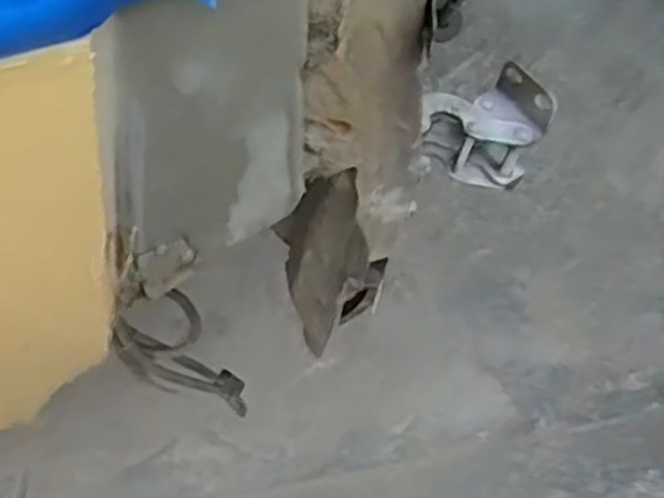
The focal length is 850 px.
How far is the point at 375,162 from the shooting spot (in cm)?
56.9

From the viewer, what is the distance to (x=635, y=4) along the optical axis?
1781 millimetres

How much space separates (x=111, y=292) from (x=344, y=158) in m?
0.18

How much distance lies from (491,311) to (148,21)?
4.047ft

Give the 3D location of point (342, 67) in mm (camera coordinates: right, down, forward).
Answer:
(6, -112, 519)

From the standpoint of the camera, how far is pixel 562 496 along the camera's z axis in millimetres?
1318

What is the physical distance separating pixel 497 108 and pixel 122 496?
2.957ft

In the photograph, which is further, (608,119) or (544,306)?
(608,119)

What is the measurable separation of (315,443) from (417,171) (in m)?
0.81

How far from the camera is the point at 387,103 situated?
22.30 inches

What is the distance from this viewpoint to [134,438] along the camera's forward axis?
1.30 metres

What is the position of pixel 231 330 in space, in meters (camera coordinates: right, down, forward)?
(-0.161, 0.131, 1.362)

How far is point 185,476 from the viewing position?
130.3 centimetres

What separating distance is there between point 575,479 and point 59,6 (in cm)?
126.5

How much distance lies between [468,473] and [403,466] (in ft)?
0.34

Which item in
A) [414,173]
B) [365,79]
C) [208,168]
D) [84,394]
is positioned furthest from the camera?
[84,394]

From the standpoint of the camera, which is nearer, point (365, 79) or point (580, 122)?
point (365, 79)

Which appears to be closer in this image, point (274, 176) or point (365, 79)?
point (274, 176)

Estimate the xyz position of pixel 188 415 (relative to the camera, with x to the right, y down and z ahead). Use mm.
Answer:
(-225, 263, 1336)

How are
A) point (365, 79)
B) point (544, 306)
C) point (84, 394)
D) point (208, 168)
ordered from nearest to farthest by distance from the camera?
point (208, 168), point (365, 79), point (84, 394), point (544, 306)

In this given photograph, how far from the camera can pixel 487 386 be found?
4.592 feet

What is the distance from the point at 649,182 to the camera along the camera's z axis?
1514 mm

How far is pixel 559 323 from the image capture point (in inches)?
56.08
